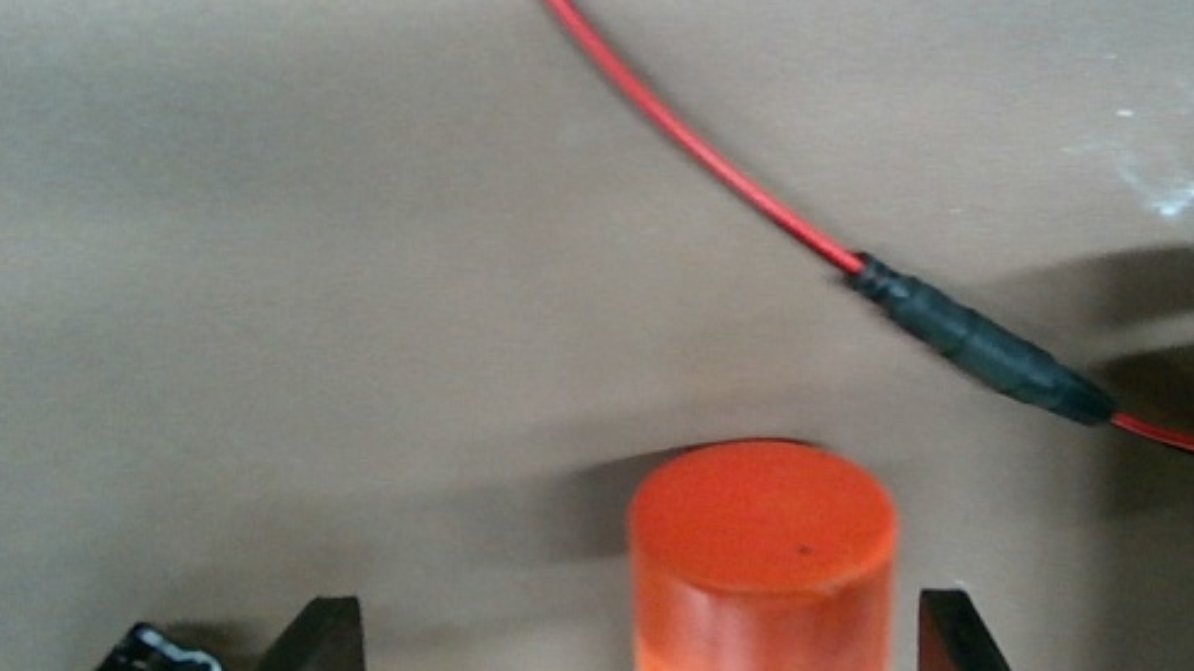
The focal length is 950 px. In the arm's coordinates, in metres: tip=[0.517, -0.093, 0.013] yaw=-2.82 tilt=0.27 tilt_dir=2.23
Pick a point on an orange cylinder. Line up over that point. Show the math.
Orange cylinder: at (764, 538)
Where the gripper would land: (646, 614)
Error right in the image ≈ 0.020 m
Error up in the image ≈ 0.018 m
Image right, in the arm's axes = (cos(yaw), sin(yaw)) = (cos(-2.82), sin(-2.82)) = (-0.949, -0.316)
Image up, in the arm's axes = (-sin(yaw), cos(yaw)) = (0.316, -0.949)
Move = error right × image right + error up × image up = 0.020 × (-0.949, -0.316) + 0.018 × (0.316, -0.949) = (-0.013, -0.023) m
Target = tip + move = (0.517, -0.093) + (-0.013, -0.023) = (0.504, -0.116) m
Length of the move = √((-0.013)² + (-0.023)²) = 0.026 m
Lined up before the move (within 0.02 m)? 0.026 ≥ 0.02, so no
